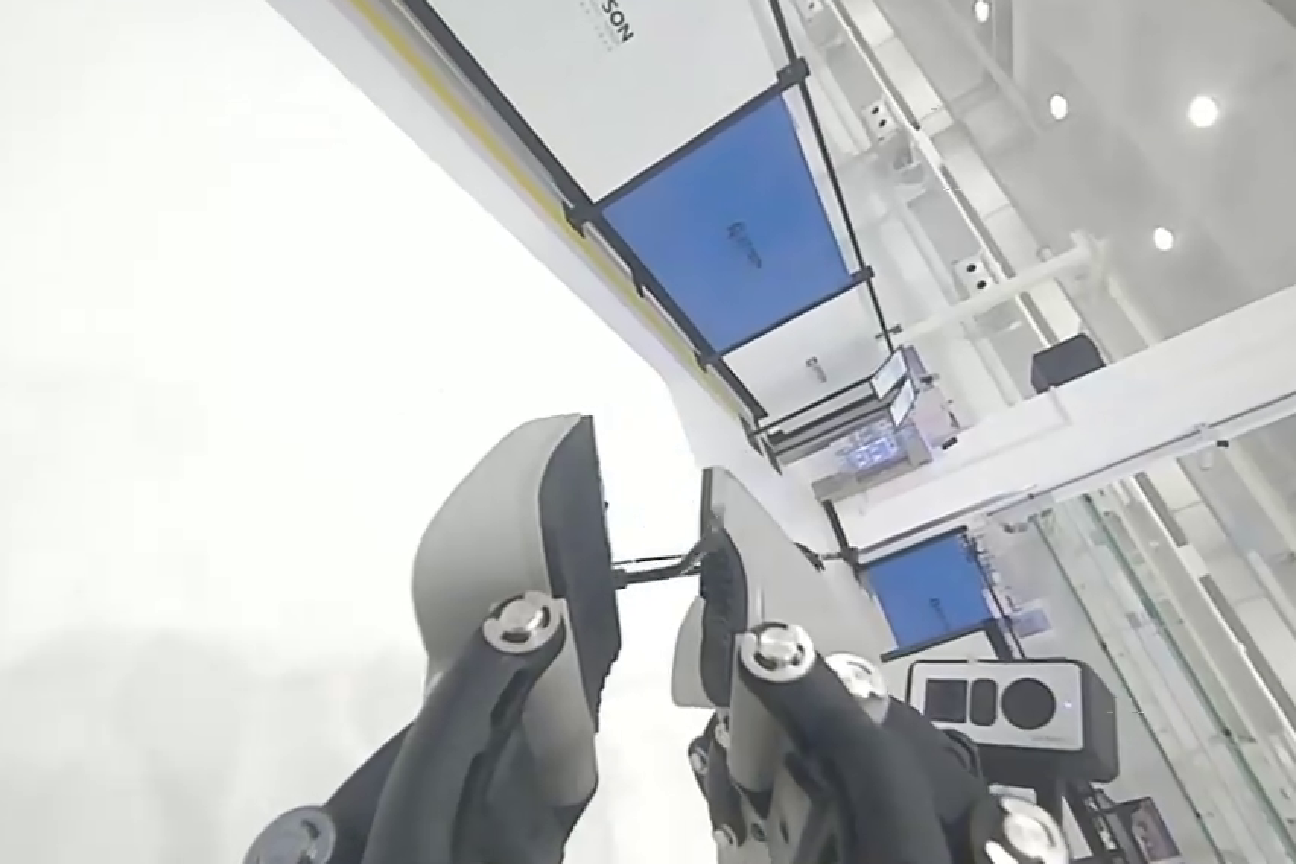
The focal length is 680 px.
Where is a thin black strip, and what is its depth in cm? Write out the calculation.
Pixel: (794, 70)
Edges: (595, 217), (807, 66)
Size in the image = sqrt((807 - 595)^2 + (217 - 66)^2) = 260 px
Actual size ≈ 91.7 cm
Depth = focal length * actual size / size in the image = 680 * 91.7 / 260 = 239.8 cm
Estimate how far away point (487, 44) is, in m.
2.130
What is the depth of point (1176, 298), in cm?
420.3
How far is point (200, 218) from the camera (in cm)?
26.7
